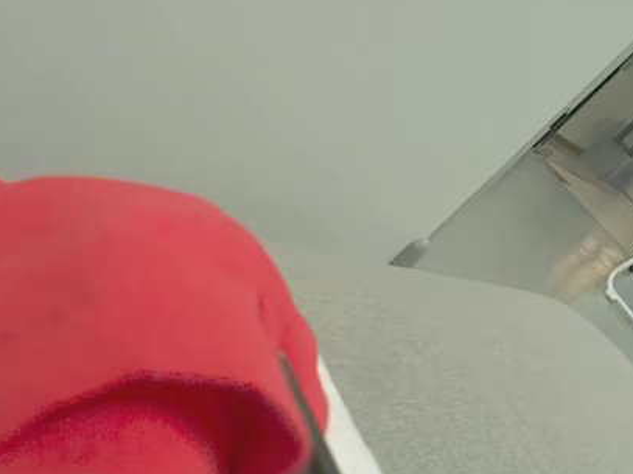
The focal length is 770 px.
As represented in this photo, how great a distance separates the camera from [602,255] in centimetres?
365.1

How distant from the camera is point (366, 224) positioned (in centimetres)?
105.0

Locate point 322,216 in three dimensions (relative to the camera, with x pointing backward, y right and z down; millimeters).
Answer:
(-990, 7, -26)

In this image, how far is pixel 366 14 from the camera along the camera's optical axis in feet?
2.559

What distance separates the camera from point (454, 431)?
0.432 metres

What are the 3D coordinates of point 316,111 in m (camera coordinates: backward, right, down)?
(-0.842, -0.002, -0.131)

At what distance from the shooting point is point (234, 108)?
0.777m

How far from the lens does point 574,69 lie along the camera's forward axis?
3.382ft

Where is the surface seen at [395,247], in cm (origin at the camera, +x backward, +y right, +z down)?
(-112.6, 11.1, 1.6)

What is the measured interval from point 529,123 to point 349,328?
2.291 feet

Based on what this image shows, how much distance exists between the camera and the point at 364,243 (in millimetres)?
1085

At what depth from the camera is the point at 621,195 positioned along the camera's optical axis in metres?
4.475

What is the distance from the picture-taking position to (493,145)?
106.4 cm

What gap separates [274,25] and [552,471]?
459 mm

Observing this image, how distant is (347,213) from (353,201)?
0.022 m
